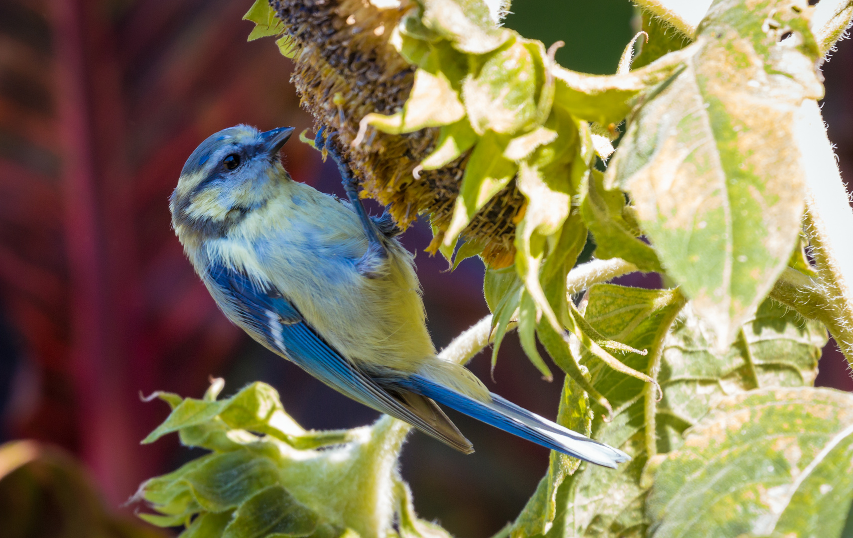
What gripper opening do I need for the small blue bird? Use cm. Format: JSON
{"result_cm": 3.4}

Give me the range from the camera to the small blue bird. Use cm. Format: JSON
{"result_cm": 18.7}

